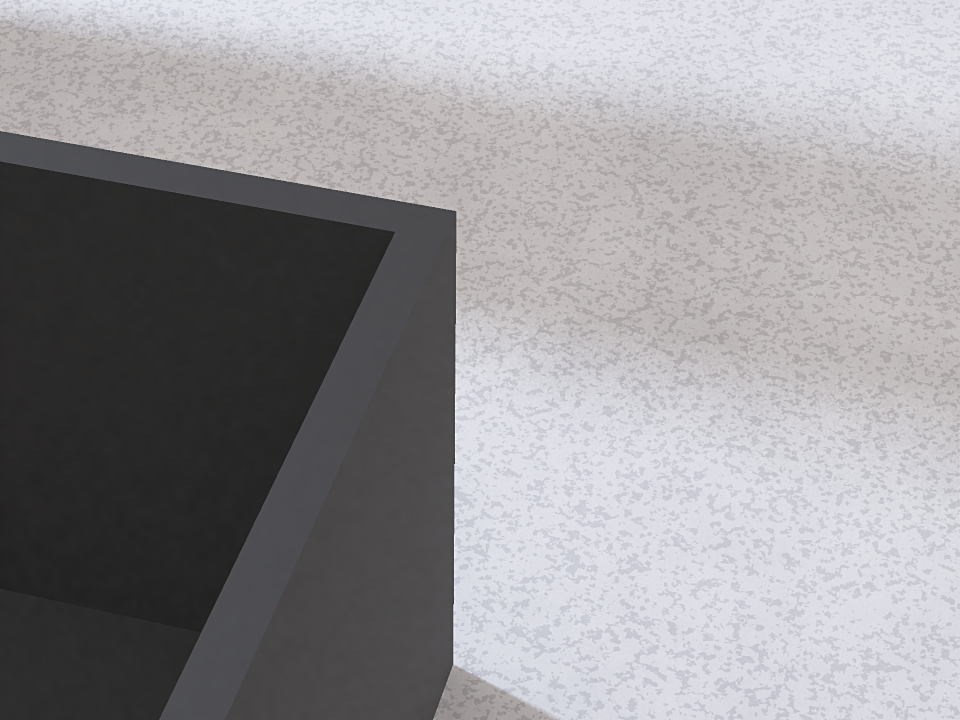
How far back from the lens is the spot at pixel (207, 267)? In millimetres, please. 390
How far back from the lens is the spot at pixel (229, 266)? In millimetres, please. 388
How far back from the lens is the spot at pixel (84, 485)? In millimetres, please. 438
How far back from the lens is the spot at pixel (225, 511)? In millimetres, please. 432
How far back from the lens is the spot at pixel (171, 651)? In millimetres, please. 455
